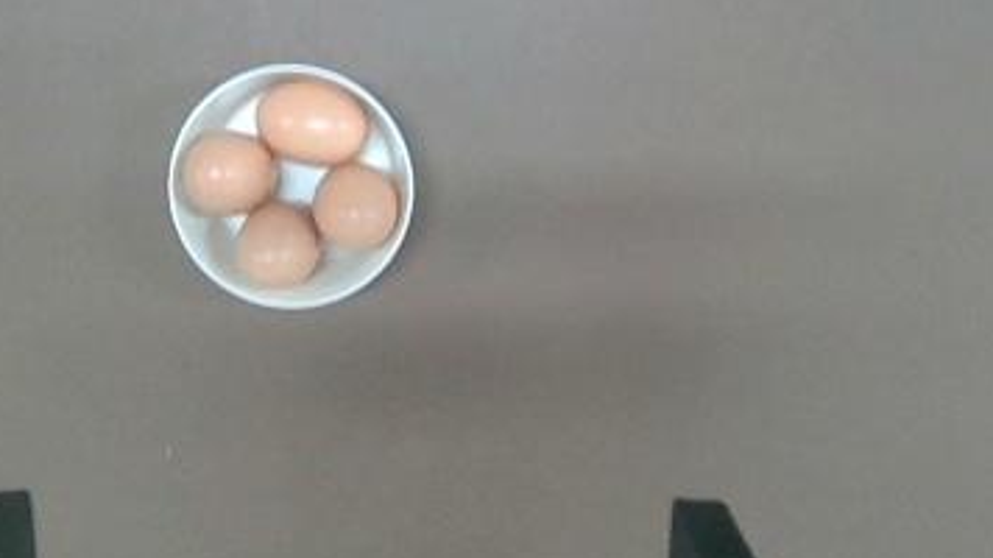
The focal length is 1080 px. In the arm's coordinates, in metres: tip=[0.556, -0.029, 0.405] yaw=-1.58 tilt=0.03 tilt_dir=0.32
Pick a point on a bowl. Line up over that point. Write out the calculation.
Bowl: at (350, 269)
Going straight down, the gripper lands at: (412, 187)
Error right in the image ~ -0.032 m
Error up in the image ~ -0.041 m
Image right, in the arm's axes = (cos(yaw), sin(yaw)) = (cos(-1.58), sin(-1.58)) = (-0.009, -1.000)
Image up, in the arm's axes = (-sin(yaw), cos(yaw)) = (1.000, -0.009)
Move = error right * image right + error up * image up = -0.032 * (-0.009, -1.000) + (-0.041) * (1.000, -0.009) = (-0.041, 0.032) m
New position = tip + move = (0.556, -0.029) + (-0.041, 0.032) = (0.515, 0.003) m
Distance to move = sqrt((-0.041)**2 + 0.032**2) = 0.052 m
Lined up already (within 0.02 m)? 0.052 >= 0.02, so no
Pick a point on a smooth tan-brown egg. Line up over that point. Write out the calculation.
Smooth tan-brown egg: at (355, 196)
Going straight down, the gripper lands at: (412, 187)
Error right in the image ~ -0.027 m
Error up in the image ~ -0.003 m
Image right, in the arm's axes = (cos(yaw), sin(yaw)) = (cos(-1.58), sin(-1.58)) = (-0.009, -1.000)
Image up, in the arm's axes = (-sin(yaw), cos(yaw)) = (1.000, -0.009)
Move = error right * image right + error up * image up = -0.027 * (-0.009, -1.000) + (-0.003) * (1.000, -0.009) = (-0.003, 0.027) m
New position = tip + move = (0.556, -0.029) + (-0.003, 0.027) = (0.553, -0.002) m
Distance to move = sqrt((-0.003)**2 + 0.027**2) = 0.027 m
Lined up already (within 0.02 m)? 0.027 >= 0.02, so no
